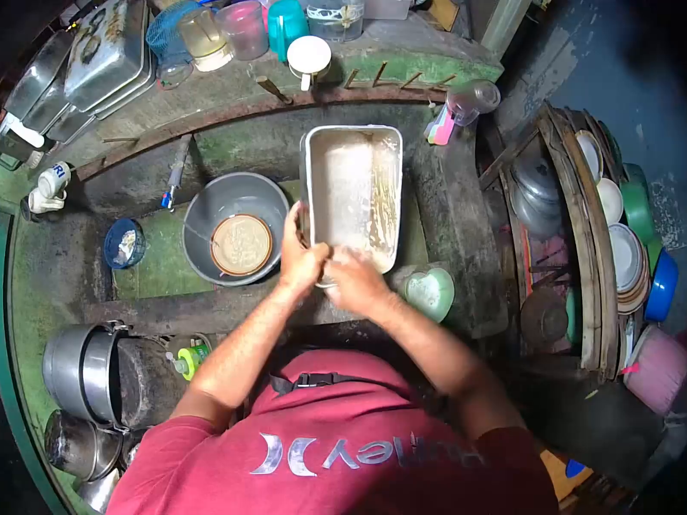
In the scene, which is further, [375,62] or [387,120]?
[387,120]

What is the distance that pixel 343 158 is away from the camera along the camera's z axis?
46.6 centimetres

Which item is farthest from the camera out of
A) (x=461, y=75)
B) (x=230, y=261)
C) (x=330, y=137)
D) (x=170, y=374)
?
(x=230, y=261)

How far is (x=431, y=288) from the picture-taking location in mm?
711

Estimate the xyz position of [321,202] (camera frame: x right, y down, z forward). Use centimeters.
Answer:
(-4.1, -10.2, 48.5)

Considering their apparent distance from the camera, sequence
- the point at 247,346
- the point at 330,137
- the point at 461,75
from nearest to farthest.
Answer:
the point at 247,346
the point at 330,137
the point at 461,75

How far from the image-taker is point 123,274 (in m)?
0.908

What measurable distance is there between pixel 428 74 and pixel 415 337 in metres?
0.586

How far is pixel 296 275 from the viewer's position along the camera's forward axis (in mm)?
395

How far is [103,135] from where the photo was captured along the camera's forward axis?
1.402 feet

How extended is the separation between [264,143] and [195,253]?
428mm

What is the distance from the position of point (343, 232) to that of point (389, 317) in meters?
0.209

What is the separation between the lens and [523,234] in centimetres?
106.0

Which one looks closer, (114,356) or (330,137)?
(330,137)

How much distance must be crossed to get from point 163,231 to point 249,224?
0.463 meters

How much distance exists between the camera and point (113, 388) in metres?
0.456

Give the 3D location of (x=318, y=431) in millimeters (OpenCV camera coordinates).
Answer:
(-21, 168, 215)

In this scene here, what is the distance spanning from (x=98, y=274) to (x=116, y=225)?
272mm

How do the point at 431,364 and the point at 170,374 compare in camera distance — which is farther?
the point at 170,374

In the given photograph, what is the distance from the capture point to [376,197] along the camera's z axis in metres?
0.511

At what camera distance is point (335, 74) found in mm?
499

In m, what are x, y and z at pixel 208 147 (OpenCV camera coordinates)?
(-0.388, -0.334, 0.657)

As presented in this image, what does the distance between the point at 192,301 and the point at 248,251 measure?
257 mm
